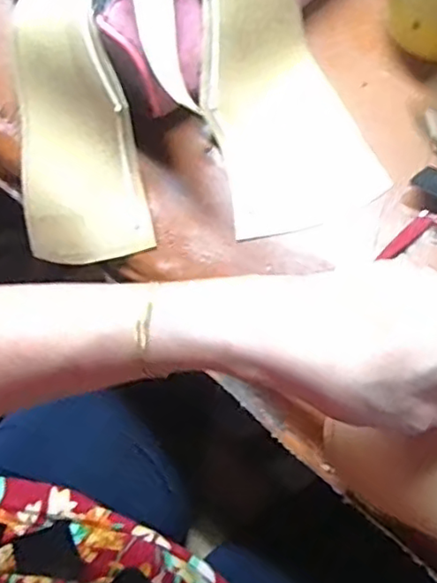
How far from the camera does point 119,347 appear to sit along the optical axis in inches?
9.16

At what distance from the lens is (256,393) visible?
1.194 feet

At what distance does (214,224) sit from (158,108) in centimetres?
7.8

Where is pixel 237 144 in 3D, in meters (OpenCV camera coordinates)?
(0.012, -0.092, 0.368)

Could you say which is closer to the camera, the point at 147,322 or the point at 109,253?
the point at 147,322

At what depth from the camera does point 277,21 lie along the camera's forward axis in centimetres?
36.3

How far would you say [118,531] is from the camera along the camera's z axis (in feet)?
1.456

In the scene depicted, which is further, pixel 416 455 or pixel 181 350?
pixel 416 455

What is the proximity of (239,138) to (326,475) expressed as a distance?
8.04 inches

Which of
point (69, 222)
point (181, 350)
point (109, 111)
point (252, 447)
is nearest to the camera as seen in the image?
point (181, 350)

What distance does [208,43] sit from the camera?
35.9 centimetres

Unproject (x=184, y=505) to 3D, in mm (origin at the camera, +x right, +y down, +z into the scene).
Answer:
(-27, 179, 539)

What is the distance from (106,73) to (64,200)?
87mm

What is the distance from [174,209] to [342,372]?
0.625 ft

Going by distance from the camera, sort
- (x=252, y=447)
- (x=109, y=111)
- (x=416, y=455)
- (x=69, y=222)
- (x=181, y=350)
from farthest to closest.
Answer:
(x=252, y=447)
(x=69, y=222)
(x=109, y=111)
(x=416, y=455)
(x=181, y=350)

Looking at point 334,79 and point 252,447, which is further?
point 252,447

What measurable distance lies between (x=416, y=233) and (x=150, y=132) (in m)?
0.173

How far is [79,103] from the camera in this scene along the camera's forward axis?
36.2 centimetres

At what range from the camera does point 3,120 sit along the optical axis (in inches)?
15.80

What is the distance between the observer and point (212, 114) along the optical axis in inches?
14.49

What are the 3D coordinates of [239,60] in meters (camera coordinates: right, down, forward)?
(0.013, -0.144, 0.364)

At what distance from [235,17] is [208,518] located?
40.4cm

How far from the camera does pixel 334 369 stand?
213 millimetres
